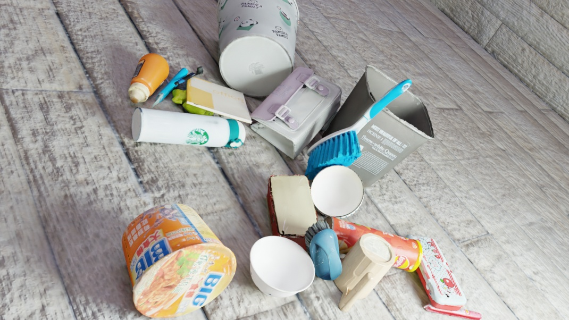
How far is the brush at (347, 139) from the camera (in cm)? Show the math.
Edges: (308, 158), (412, 84)
Actual span across the view ≈ 27.5 cm
Span in the image = √((412 - 308)² + (158 - 84)²) = 128 px
Focal length ≈ 490 px
Depth = focal length × actual span / span in the image = 490 × 27.5 / 128 = 105.3 cm
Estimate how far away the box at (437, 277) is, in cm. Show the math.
Edges: (418, 236), (451, 309)
Actual span across the view ≈ 17.6 cm
Span in the image = √((451 - 418)² + (309 - 236)²) = 80 px
Depth = focal length × actual span / span in the image = 490 × 17.6 / 80 = 107.8 cm
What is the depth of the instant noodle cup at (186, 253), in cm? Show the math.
Edges: (125, 260), (236, 260)
Actual span across the view ≈ 16.5 cm
Span in the image = 236 - 125 = 111 px
Depth = focal length × actual span / span in the image = 490 × 16.5 / 111 = 72.8 cm
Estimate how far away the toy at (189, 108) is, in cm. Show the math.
Edges: (176, 89), (210, 115)
Actual span across the view ≈ 9.8 cm
Span in the image = √((210 - 176)² + (115 - 89)²) = 43 px
Depth = focal length × actual span / span in the image = 490 × 9.8 / 43 = 111.7 cm
